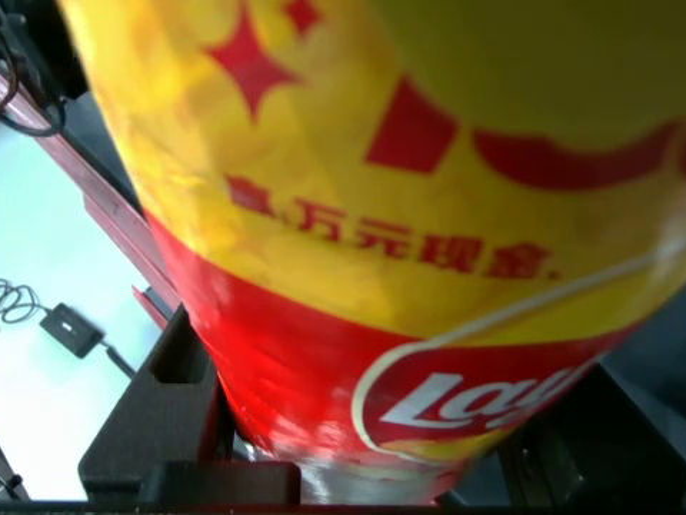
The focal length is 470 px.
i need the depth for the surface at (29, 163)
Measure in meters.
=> 1.868 m
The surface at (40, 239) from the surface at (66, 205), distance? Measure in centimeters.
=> 15.9 cm
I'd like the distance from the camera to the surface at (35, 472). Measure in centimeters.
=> 121.0 cm
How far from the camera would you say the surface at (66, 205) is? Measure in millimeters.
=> 1712 mm
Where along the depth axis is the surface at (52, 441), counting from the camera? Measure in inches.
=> 49.3 in
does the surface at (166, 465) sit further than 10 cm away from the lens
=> No
